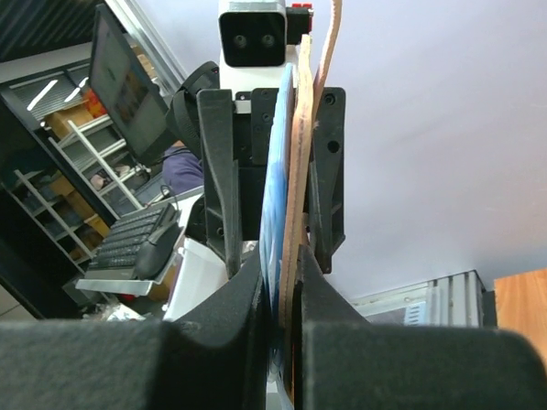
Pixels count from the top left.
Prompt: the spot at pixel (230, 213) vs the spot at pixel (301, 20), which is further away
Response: The spot at pixel (301, 20), it's more distant.

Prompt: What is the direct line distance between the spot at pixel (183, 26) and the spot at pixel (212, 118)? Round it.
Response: approx 51 centimetres

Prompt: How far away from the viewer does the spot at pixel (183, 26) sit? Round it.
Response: Estimated at 67 centimetres.

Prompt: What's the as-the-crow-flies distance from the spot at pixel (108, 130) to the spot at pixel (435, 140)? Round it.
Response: It comes to 412 centimetres.

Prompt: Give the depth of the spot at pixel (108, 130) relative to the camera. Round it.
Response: 418 centimetres.

